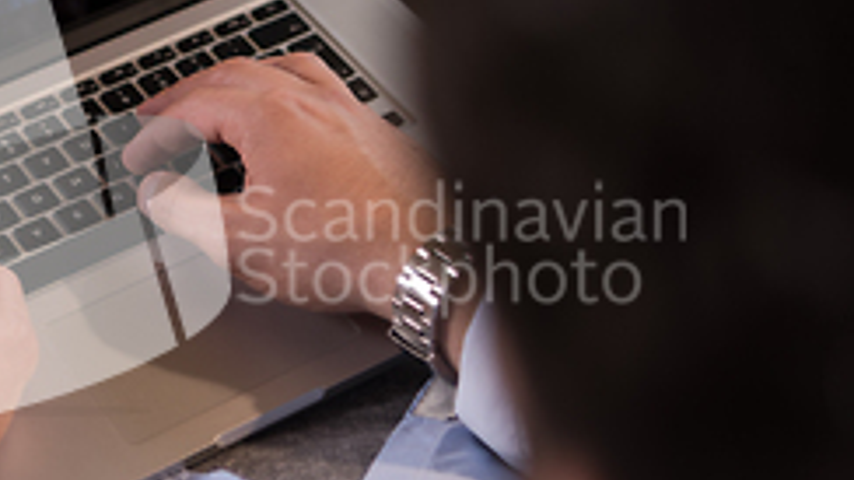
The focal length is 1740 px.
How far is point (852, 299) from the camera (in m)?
0.32
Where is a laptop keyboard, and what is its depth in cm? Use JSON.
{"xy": [82, 155], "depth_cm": 79.2}
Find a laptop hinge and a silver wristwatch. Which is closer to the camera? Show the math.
Laptop hinge: at (78, 43), depth ≈ 82.4 cm
Silver wristwatch: at (428, 303), depth ≈ 68.6 cm
Comparison: 68.6 < 82.4
Answer: silver wristwatch
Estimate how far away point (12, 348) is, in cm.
72.9
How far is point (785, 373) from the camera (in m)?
0.32
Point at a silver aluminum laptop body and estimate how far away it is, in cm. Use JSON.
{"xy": [117, 408], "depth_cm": 71.7}
